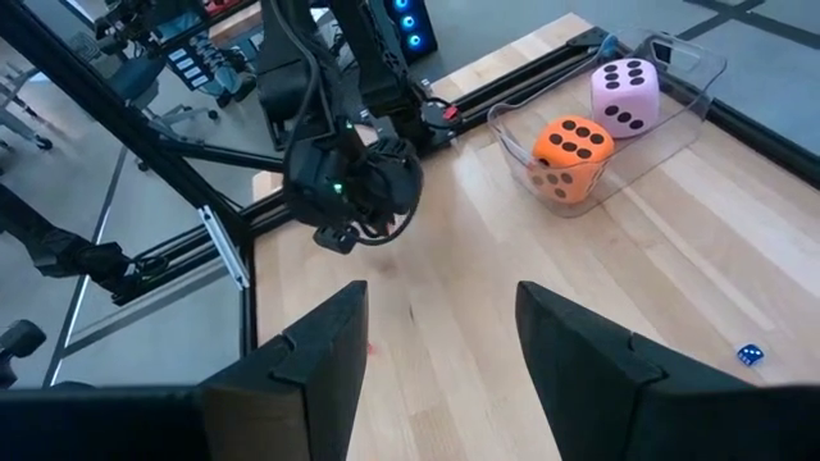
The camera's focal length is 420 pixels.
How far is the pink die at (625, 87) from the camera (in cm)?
57.8
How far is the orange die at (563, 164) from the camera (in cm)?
52.3
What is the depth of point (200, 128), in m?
2.931
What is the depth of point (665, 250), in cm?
48.0
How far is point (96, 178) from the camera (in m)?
3.176
